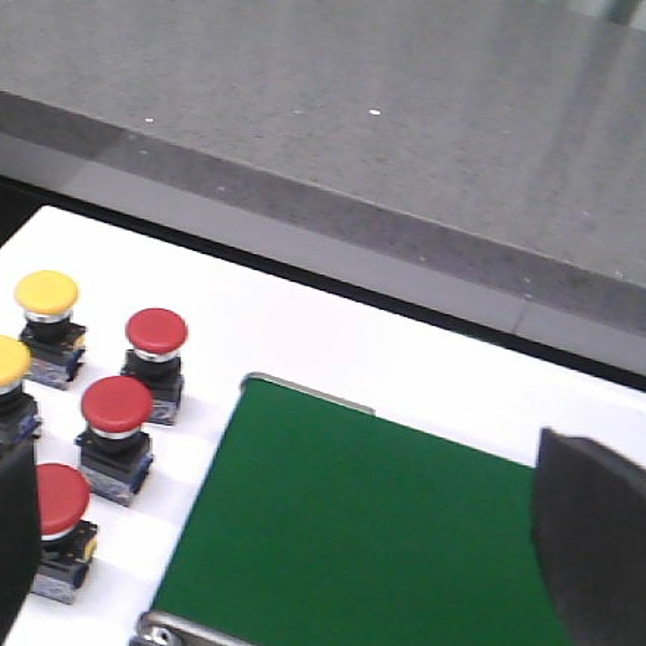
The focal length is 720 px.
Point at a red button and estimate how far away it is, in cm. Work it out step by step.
Location: (156, 331)
Endpoints: (126, 331), (187, 331)
Apparent size = 187 - 126 = 61 px
Real size: about 3.6 cm
Depth = focal length * real size / apparent size = 720 * 3.6 / 61 = 42.5 cm
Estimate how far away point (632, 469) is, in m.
0.10
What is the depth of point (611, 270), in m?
0.54
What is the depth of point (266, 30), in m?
0.76
